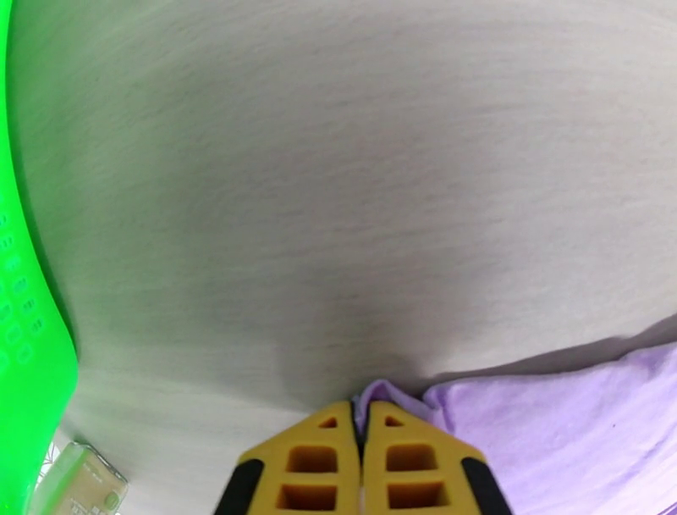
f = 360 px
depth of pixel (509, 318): 3.0in.
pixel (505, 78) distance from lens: 2.3in.
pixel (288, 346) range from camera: 3.3in.
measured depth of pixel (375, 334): 3.2in.
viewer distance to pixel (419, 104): 2.5in.
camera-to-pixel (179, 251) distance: 3.1in.
